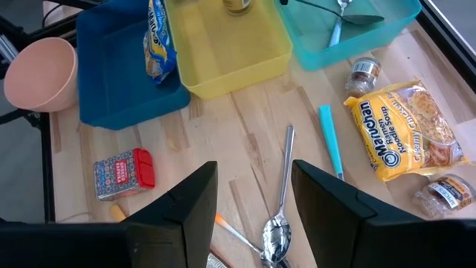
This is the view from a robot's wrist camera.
Q1. In a left-right mirrored copy of the photo, which side of the loose spoon at column 280, row 216 is the yellow ramen packet at column 405, row 138 on, left or right?
A1. left

Q2. After turning the image 90 degrees clockwise, is the teal pen at column 330, row 141 above or below the yellow ramen packet at column 405, row 138?
A2. above

Q3. To centre the small jar at column 363, row 71 in view, should the wrist camera pan left or right?
A3. right

